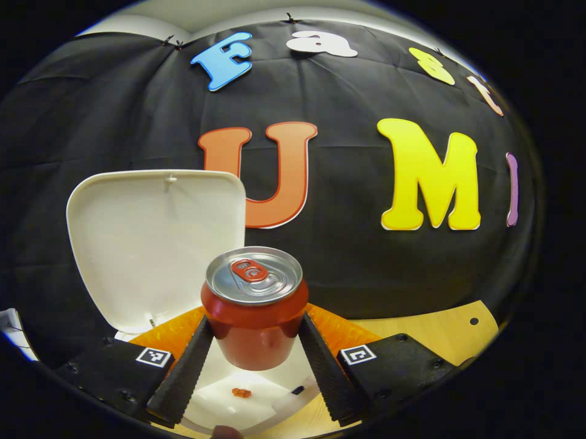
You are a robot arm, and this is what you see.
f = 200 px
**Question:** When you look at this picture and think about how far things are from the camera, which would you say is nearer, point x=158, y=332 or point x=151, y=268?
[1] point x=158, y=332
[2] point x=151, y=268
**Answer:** 1

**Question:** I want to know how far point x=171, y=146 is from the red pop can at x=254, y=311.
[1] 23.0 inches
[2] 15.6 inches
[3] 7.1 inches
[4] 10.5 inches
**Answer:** 1

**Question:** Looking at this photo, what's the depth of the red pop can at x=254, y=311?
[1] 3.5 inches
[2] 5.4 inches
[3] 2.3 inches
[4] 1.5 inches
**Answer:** 1

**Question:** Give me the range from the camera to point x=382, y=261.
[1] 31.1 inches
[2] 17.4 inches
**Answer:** 2

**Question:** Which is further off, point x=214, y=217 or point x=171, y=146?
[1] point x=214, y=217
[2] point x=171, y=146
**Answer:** 2

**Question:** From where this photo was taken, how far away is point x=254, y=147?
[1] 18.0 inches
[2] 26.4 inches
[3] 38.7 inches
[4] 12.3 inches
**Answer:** 1

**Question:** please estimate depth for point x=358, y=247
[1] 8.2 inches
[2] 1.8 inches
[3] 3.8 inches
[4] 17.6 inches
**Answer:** 4

